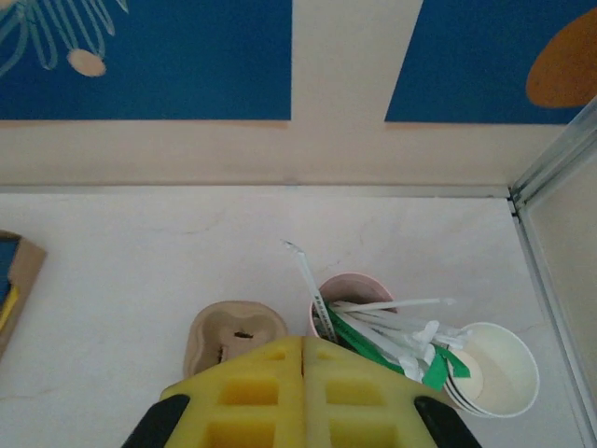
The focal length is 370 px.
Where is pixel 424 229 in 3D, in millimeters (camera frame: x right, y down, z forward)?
(197, 8, 562)

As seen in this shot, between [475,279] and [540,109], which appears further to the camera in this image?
[475,279]

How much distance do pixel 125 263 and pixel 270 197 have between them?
23.5 centimetres

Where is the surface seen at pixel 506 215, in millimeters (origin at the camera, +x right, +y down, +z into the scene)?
(333, -14, 577)

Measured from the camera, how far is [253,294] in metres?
0.508

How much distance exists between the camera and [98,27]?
36.6cm

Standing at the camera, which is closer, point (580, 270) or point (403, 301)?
point (403, 301)

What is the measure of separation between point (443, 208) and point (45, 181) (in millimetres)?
650

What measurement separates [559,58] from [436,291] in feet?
1.035

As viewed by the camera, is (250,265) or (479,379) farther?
(250,265)

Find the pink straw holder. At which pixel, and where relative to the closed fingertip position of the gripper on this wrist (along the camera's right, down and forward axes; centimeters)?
(350, 285), offset (6.0, 3.6, 32.5)

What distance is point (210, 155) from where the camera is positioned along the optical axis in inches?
21.56

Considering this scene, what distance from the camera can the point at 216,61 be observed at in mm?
403

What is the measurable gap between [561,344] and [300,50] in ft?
1.693

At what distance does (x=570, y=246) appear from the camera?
0.531 m

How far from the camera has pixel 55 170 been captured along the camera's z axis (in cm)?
57.2

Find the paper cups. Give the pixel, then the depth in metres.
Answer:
(493, 369), 0.369 metres

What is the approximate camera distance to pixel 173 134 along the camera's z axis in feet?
1.665

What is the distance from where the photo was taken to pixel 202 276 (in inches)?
20.39
